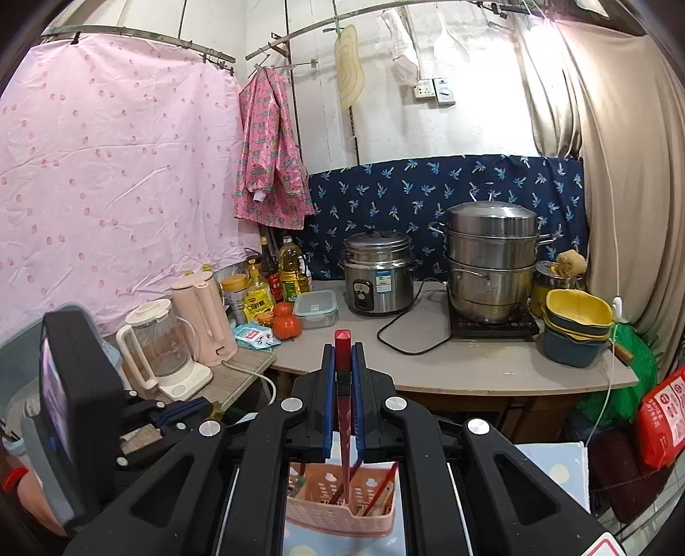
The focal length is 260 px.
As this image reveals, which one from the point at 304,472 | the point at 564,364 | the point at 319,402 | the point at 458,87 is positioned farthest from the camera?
the point at 458,87

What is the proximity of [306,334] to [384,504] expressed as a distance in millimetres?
616

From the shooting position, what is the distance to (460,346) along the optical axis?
26.55 inches

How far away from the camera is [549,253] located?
0.760m

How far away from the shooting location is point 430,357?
65.7cm

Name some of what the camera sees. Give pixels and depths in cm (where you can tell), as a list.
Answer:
- red chopstick (343,410)
- pink perforated basket (338,513): 23.6 cm

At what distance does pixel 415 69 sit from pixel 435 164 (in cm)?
38.4

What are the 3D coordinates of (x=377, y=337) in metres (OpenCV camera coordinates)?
(0.099, 0.150, 0.779)

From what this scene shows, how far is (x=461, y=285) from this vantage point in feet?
2.246

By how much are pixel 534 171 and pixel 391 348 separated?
835mm

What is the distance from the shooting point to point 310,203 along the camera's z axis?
3.596 feet

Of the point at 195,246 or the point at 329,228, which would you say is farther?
the point at 329,228

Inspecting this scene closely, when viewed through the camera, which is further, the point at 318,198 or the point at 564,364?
the point at 318,198

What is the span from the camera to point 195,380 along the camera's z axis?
560mm

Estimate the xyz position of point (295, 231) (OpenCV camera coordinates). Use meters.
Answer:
(-0.233, -0.264, 1.225)

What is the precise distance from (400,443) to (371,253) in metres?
0.778

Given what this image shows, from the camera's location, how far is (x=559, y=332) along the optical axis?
0.480 meters

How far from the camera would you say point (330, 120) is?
3.442 ft
